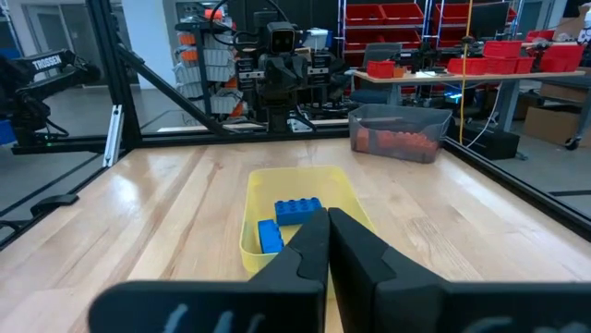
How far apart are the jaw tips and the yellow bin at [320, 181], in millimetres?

The yellow bin at [320, 181] is 312 millimetres away.

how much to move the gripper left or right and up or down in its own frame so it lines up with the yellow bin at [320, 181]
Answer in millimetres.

Move the gripper 23 millimetres right and 110 millimetres down.

